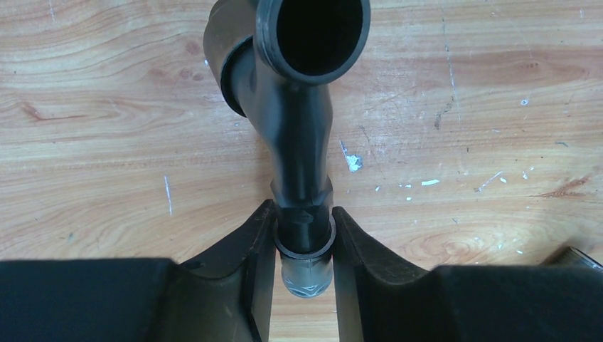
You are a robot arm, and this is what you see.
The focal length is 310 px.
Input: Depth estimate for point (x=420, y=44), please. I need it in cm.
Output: 12.4
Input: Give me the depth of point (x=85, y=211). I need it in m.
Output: 0.157
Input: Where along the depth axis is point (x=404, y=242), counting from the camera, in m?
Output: 0.173
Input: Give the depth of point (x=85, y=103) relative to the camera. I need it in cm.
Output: 13.1
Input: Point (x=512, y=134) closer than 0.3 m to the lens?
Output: Yep.
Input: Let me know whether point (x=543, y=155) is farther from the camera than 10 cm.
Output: Yep.
